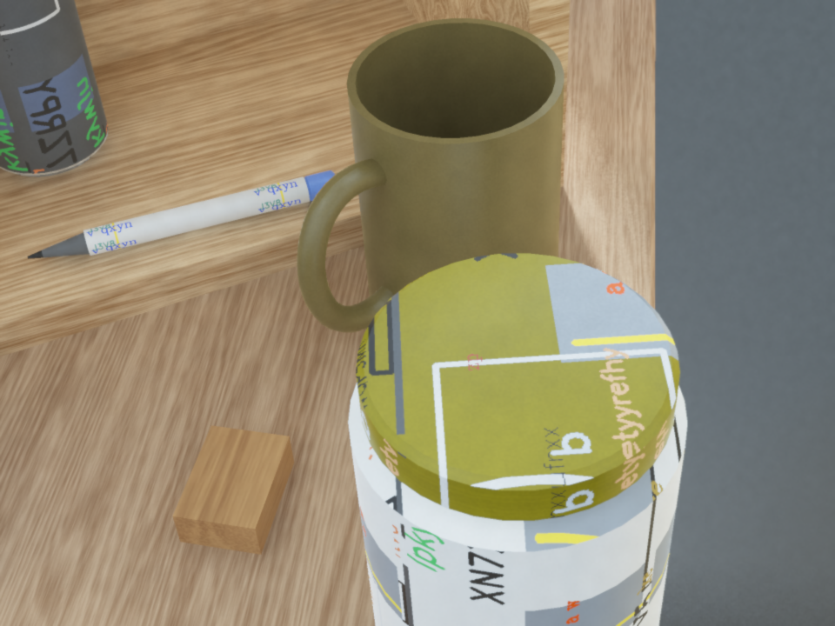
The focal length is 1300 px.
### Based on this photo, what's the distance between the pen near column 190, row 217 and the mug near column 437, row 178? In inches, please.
5.4

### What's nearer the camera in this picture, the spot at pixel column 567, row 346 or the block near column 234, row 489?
spot at pixel column 567, row 346

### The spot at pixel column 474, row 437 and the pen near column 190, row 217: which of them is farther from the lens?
pen near column 190, row 217

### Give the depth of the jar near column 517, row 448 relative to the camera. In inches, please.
11.3

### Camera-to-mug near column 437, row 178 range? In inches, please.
17.1

